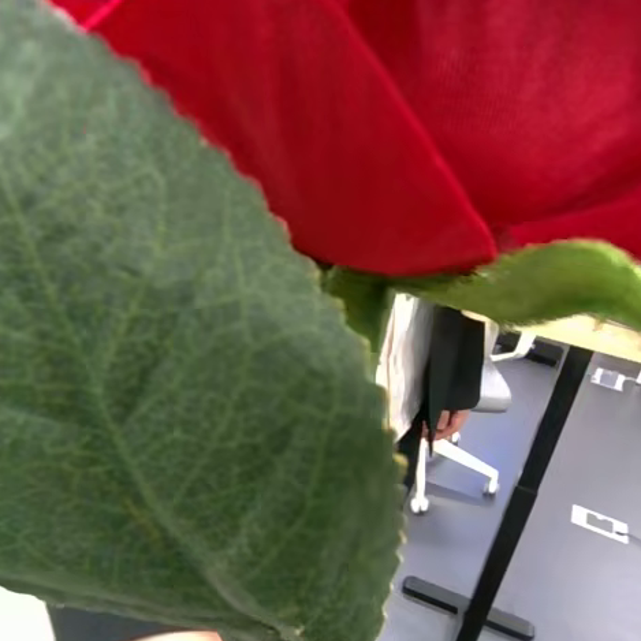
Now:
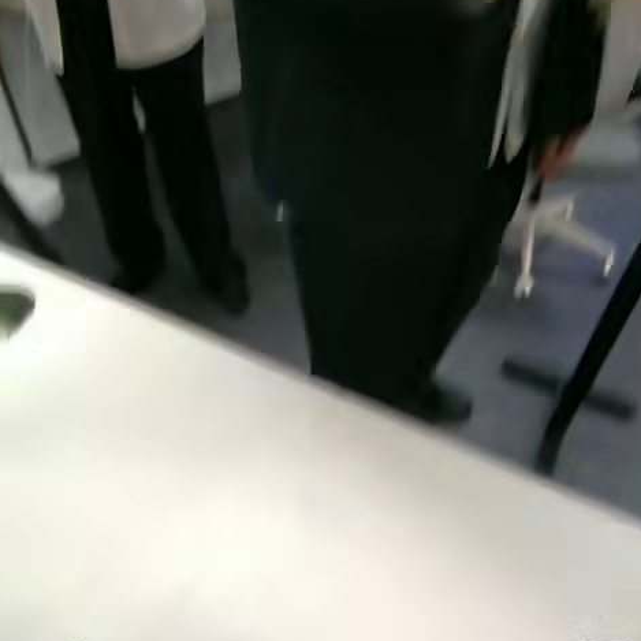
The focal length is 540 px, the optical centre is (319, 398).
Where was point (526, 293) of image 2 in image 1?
[423, 509]
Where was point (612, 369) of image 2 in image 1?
[507, 589]
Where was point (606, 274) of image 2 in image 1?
[491, 491]
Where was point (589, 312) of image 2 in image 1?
[481, 530]
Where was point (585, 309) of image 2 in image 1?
[477, 527]
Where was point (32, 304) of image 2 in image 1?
out of view
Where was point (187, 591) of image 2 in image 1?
out of view
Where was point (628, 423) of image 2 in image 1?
out of view
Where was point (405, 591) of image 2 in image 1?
out of view
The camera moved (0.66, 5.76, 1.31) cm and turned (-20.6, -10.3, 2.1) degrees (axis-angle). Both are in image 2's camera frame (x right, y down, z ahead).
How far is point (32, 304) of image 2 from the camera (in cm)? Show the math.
Same point in image 1: out of view, so can't triangulate
Depth by eye ≈ 63.5 cm
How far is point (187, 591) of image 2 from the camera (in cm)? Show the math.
Same point in image 1: out of view, so can't triangulate
Depth by eye ≈ 40.3 cm
